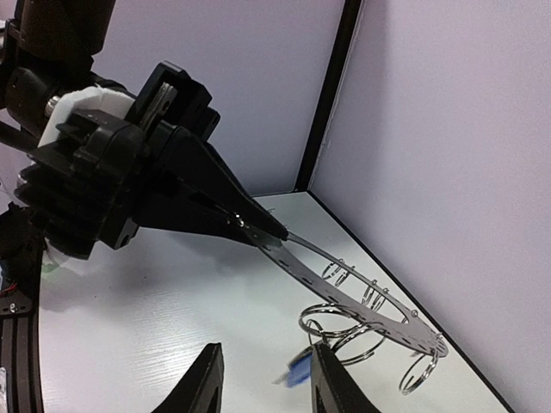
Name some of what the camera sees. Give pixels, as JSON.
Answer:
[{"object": "keyring", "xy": [337, 333]}]

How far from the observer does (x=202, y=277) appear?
1.730 feet

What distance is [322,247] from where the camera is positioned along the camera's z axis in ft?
2.201

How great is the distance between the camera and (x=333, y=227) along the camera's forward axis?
74.9 cm

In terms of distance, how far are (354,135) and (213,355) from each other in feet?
2.457

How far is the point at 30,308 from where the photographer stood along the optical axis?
36.0 cm

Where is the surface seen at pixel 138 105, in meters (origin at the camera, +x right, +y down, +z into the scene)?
(-0.061, -0.048, 0.125)

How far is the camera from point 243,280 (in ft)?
1.779

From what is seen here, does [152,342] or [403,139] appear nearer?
[152,342]

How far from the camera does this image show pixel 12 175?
502 millimetres

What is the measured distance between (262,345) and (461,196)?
1.508 feet

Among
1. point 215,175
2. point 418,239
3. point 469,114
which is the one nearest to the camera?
point 215,175

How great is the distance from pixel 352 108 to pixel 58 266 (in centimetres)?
78.2

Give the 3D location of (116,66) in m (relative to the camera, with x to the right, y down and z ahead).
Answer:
(-0.312, -0.290, 0.507)

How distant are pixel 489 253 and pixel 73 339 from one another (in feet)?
2.384

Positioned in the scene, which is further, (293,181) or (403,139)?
(293,181)

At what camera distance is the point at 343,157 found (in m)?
0.792

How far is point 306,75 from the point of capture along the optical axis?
0.753 meters
